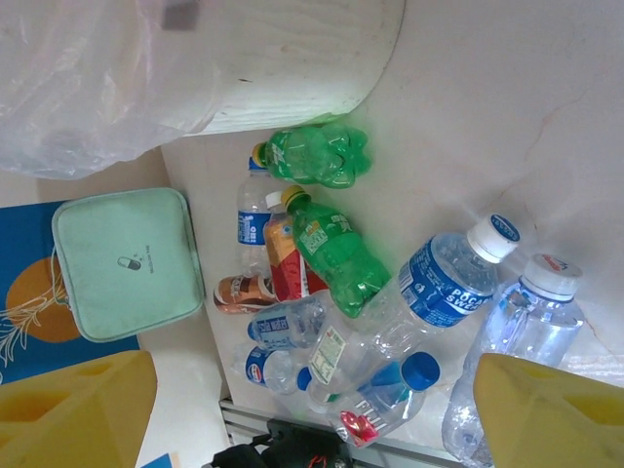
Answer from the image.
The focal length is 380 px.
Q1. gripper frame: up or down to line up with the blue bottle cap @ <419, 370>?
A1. Down

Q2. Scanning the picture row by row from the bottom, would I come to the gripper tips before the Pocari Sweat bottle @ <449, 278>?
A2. Yep

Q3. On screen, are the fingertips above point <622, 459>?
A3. Yep

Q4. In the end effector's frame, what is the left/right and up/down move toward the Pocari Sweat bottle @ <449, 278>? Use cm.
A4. Right: 10 cm, down: 8 cm

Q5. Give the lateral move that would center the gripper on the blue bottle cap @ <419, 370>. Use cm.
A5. Right: 9 cm

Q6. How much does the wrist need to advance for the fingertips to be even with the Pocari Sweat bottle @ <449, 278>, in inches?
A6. Roughly 6 in

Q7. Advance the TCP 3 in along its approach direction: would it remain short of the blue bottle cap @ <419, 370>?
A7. Yep

